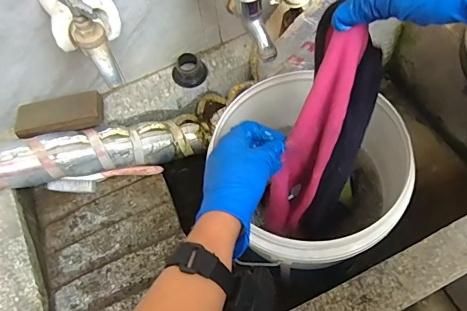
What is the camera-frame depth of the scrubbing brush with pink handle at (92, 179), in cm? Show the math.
Opposite edges: (48, 189), (163, 171)
True size across the line of sight ≈ 18.6 cm
Size in pixels = √((163 − 48)² + (189 − 171)²) = 116 px
Focal length ≈ 420 px
Distance = focal length × true size ÷ size in pixels = 420 × 18.6 ÷ 116 = 67.3 cm
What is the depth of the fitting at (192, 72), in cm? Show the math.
Opposite edges: (172, 72), (208, 72)
True size across the line of sight ≈ 5.8 cm
Size in pixels = 208 − 172 = 36 px
Distance = focal length × true size ÷ size in pixels = 420 × 5.8 ÷ 36 = 67.7 cm
